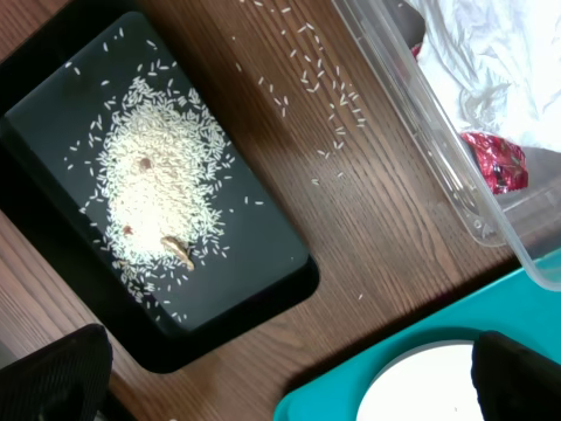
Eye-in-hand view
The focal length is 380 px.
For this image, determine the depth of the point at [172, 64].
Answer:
29.7cm
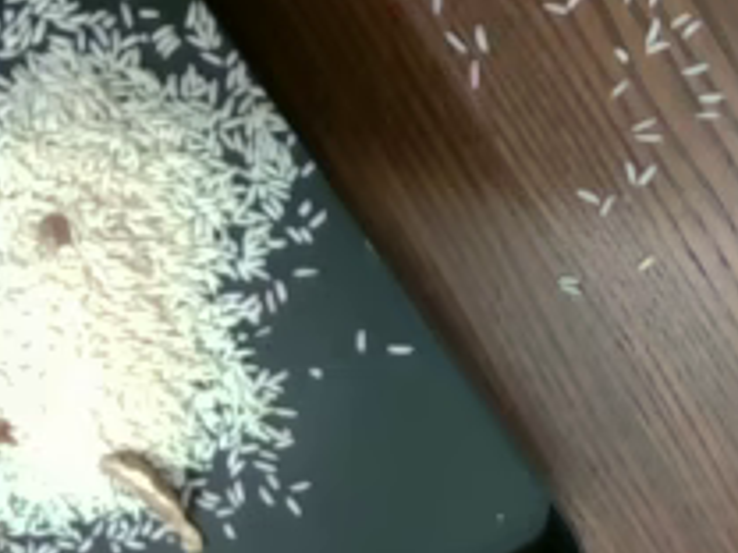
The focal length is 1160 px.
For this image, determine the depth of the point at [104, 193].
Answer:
32.8cm
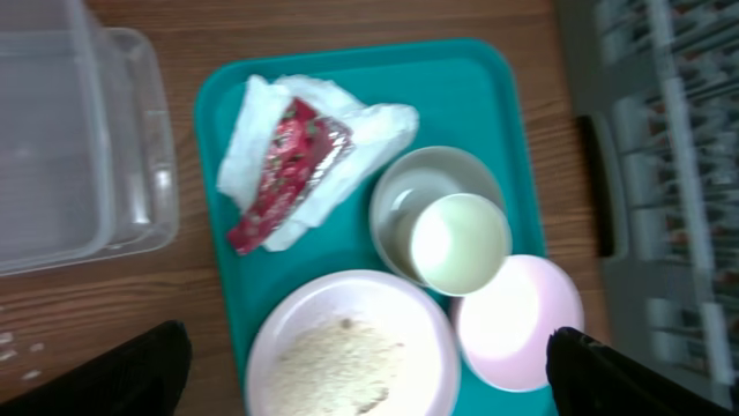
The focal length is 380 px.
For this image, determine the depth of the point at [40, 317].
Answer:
30.4cm
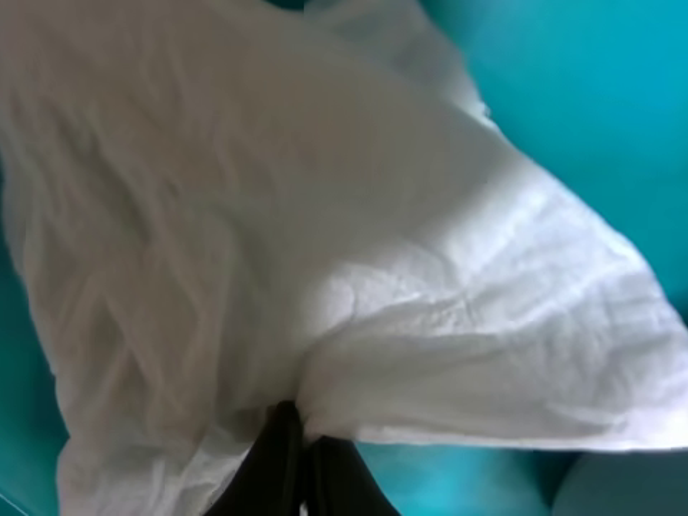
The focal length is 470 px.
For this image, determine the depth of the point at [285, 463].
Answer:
6.6cm
